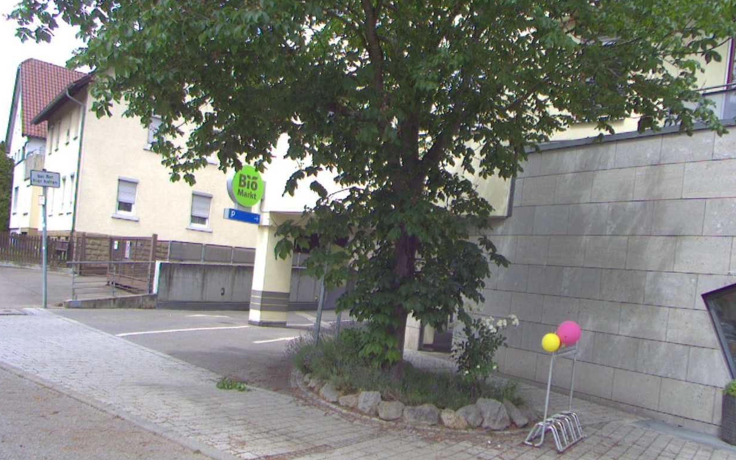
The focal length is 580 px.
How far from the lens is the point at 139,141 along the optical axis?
2639 centimetres

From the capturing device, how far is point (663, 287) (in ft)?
28.1

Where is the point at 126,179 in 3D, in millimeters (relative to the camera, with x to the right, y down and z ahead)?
(-10465, -2046, 25996)

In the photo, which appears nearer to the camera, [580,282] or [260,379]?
[260,379]

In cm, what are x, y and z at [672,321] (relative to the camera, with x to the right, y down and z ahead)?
(449, 130, 840)

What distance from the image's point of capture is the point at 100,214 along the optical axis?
25.4 meters

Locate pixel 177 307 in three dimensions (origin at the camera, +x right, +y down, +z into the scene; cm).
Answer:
(-550, 217, 1687)

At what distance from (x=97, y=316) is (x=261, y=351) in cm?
426

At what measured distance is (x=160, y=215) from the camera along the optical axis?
88.3 feet

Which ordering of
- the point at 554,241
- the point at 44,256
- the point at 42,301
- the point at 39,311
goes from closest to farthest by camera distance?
the point at 554,241, the point at 39,311, the point at 42,301, the point at 44,256

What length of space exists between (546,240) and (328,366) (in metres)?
4.95

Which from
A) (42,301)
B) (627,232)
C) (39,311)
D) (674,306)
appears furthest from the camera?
(42,301)

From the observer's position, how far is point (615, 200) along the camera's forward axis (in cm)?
942

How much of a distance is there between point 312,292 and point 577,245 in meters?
16.4

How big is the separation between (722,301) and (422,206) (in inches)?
188

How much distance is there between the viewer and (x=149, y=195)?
2664cm

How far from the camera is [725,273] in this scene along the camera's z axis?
797cm

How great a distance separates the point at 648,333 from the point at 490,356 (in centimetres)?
298

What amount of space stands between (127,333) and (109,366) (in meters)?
2.97

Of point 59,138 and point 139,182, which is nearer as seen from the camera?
point 139,182

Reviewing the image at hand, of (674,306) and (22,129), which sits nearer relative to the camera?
(674,306)

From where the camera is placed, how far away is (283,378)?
8708mm

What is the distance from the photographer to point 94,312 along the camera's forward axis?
43.9ft
